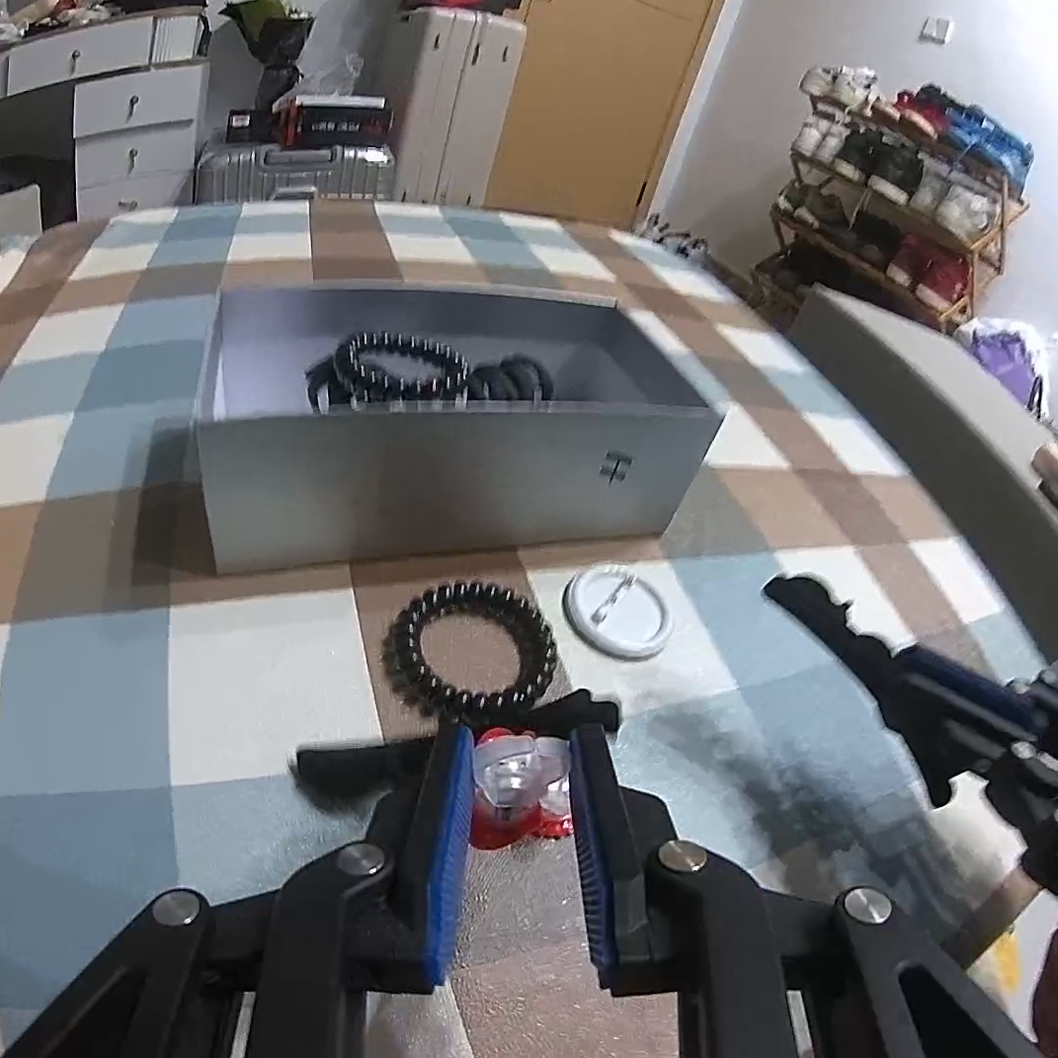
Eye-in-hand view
Input: Which side edge of the image is the grey box at (301,487) close to, right or left?
Output: left
Input: Dragging the grey box at (301,487) to the left in the image: toward the centre or away from the centre?
Output: away from the centre
Input: If the length of the grey box at (301,487) is found by multiplying the length of the round badge by some factor, would a factor bigger than 1 be wrong?
Output: no
Input: Which of the grey box at (301,487) or the round badge would be the wrong answer to 'which is smaller in real life?'
Output: the grey box
